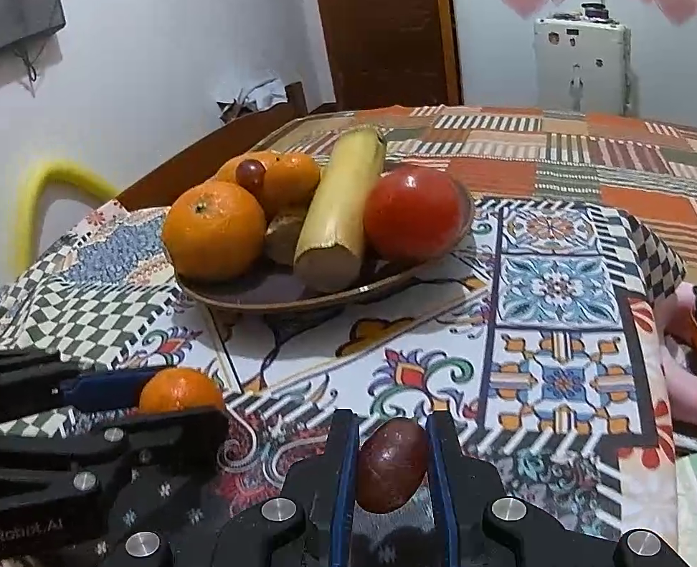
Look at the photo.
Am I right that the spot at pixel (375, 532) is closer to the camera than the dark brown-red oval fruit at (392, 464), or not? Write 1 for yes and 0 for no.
0
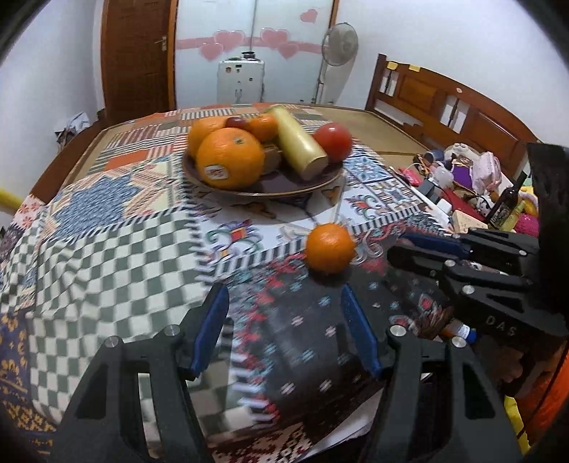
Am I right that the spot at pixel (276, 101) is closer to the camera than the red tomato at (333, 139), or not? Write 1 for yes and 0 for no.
0
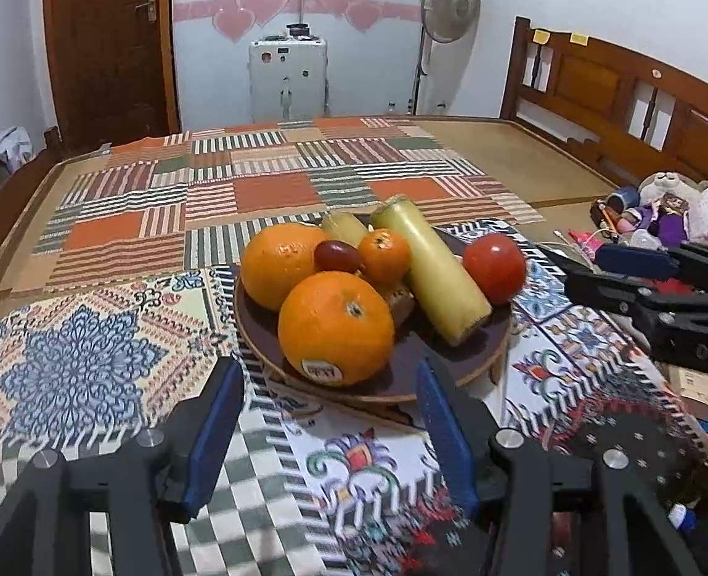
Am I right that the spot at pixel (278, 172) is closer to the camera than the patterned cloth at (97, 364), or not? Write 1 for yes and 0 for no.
0
